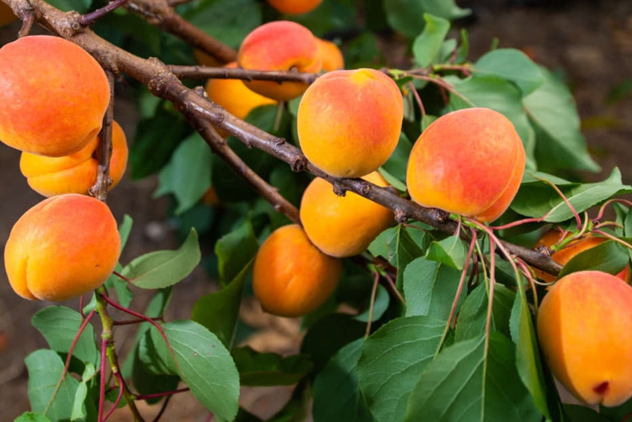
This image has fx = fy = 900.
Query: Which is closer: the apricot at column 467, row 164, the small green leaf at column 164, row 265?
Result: the apricot
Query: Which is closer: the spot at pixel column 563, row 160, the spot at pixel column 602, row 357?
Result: the spot at pixel column 602, row 357
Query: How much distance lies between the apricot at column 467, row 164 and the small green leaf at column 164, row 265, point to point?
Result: 13.5 cm
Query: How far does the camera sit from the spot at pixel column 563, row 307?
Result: 30.9 cm
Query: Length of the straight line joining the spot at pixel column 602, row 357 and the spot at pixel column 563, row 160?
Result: 21.8 cm
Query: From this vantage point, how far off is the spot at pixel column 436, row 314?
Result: 34.0 cm
